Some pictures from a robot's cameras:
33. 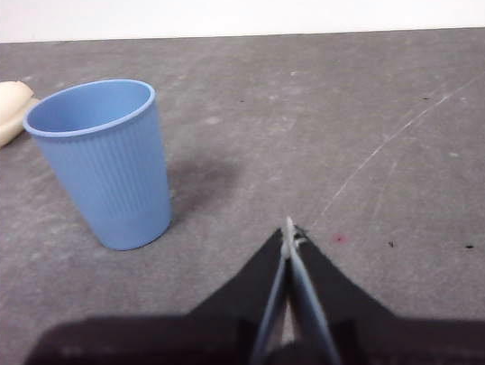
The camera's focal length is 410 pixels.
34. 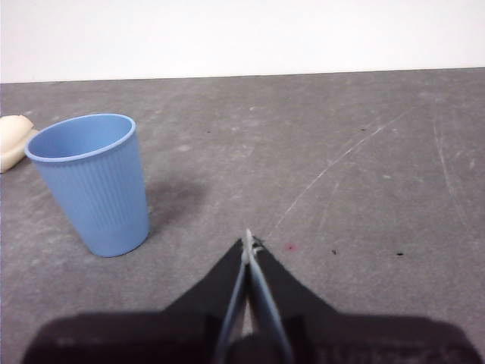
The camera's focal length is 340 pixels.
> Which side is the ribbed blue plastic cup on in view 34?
left
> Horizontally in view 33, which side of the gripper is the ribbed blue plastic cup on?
left
